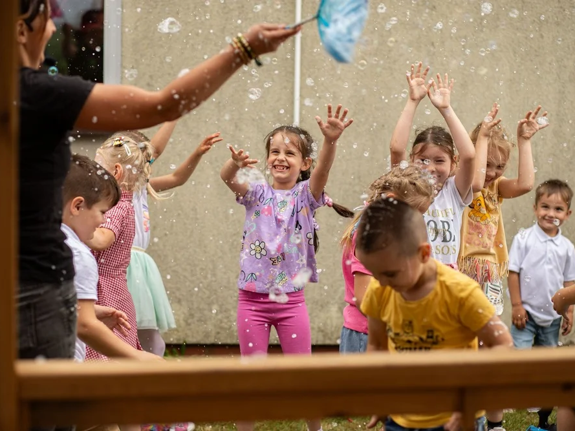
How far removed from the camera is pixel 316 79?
579cm

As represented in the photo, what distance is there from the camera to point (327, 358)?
1.70 meters

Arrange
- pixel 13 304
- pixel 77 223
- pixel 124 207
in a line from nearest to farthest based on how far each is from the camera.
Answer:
pixel 13 304 < pixel 77 223 < pixel 124 207

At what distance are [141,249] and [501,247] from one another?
2.24 m

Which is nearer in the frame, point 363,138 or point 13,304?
point 13,304

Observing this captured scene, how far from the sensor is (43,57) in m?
2.35

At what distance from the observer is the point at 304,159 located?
4.57 m

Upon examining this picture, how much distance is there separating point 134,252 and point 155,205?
4.13ft

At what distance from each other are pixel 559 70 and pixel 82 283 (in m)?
4.54

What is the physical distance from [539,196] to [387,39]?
1665mm

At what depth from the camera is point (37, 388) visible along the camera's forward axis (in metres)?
1.61

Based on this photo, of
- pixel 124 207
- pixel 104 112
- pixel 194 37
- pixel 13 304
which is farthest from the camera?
pixel 194 37

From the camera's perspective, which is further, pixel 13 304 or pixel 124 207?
pixel 124 207

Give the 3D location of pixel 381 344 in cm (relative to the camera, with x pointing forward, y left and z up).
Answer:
(276, -35, -47)

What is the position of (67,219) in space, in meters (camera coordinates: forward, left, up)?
(3.11, 0.91, -0.02)

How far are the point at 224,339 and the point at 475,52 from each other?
2.99 m

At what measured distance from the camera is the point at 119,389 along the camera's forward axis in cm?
162

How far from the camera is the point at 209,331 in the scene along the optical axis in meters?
5.89

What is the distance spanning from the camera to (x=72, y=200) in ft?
10.1

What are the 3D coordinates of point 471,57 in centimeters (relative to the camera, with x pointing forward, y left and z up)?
(589, -145, 124)

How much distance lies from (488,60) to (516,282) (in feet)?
6.00

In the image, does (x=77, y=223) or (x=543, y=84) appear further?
(x=543, y=84)

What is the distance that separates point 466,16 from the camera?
5.86m
